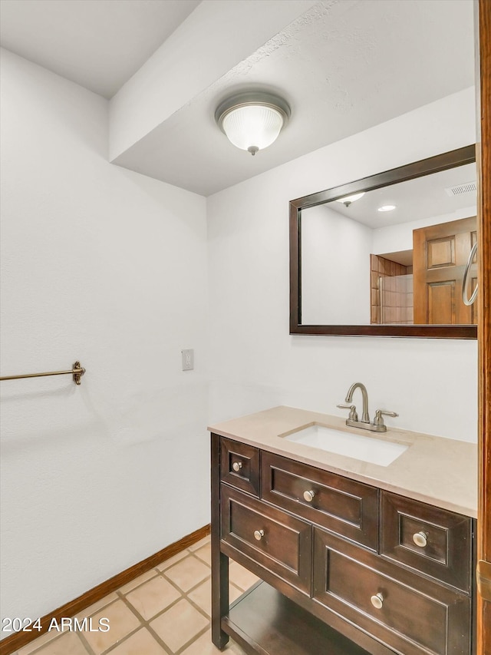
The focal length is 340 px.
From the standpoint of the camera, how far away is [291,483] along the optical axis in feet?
3.94

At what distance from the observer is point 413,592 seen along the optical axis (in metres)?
0.92

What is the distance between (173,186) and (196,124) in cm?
66

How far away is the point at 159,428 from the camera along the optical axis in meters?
2.00

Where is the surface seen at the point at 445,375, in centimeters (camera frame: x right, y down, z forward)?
(77, 18, 130)

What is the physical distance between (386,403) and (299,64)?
4.35ft

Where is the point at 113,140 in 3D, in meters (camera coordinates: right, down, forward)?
(-0.68, -0.96, 1.74)

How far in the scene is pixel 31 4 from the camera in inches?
48.9

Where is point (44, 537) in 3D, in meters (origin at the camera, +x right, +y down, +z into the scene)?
(-0.91, 0.95, 1.53)

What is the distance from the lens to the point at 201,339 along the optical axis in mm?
2244

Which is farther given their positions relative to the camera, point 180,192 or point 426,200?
point 180,192

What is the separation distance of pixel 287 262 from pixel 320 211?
305 millimetres

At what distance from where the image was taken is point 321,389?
1.67 metres

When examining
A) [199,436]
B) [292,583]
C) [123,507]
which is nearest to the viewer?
[292,583]

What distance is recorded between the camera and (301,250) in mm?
1733

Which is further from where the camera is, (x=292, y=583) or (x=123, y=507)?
(x=123, y=507)

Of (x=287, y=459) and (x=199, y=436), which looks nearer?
(x=287, y=459)

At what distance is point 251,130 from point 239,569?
2.21m

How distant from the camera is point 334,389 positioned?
5.33 feet

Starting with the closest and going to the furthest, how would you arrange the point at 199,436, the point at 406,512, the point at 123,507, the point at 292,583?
the point at 406,512 → the point at 292,583 → the point at 123,507 → the point at 199,436

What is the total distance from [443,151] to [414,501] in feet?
4.08

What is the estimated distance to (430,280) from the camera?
132 centimetres

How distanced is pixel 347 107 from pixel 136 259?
1.26 metres
